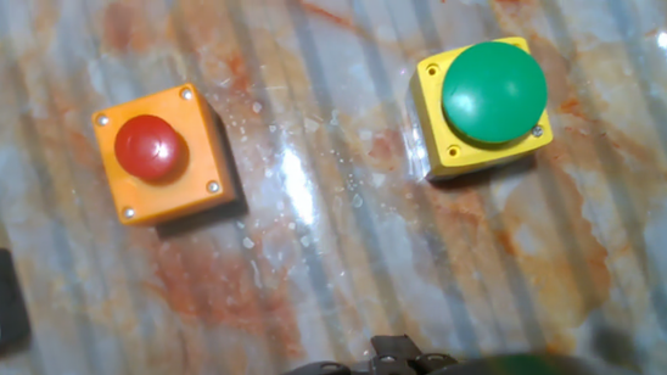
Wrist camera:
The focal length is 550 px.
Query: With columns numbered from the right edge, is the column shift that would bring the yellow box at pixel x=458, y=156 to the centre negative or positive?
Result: positive
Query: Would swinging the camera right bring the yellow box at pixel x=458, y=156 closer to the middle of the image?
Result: yes
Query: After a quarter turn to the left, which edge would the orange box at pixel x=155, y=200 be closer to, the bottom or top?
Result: bottom
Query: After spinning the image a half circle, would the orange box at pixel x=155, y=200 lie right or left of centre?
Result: right
